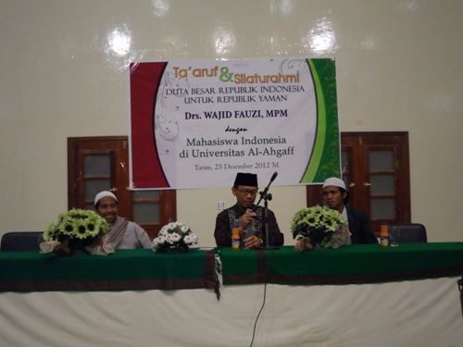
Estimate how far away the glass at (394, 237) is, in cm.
328.0
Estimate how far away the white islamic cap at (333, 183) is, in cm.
368.0
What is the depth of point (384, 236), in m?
3.241
